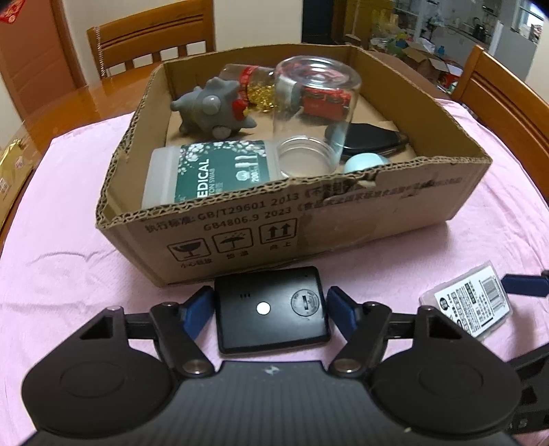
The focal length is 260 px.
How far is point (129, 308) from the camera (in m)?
0.15
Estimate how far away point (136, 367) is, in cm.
5.3
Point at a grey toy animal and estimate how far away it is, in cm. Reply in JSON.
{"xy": [216, 109], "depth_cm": 18.6}
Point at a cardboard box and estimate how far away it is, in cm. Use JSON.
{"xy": [281, 222], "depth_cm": 12.6}
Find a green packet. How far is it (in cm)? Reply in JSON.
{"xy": [222, 166], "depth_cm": 14.4}
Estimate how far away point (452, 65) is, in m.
2.14
